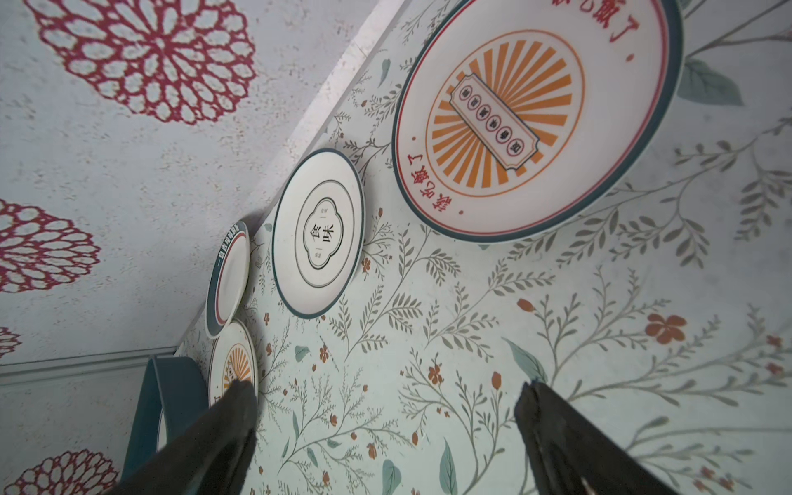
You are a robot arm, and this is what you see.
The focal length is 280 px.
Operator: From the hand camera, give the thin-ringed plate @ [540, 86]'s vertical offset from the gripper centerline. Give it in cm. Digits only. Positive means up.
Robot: 9.0
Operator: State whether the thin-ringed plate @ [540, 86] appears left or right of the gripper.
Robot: right
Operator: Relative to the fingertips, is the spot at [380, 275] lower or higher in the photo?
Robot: higher
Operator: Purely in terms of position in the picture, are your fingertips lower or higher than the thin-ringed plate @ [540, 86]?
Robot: lower
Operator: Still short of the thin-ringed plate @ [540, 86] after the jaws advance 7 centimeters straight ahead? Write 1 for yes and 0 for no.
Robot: 1
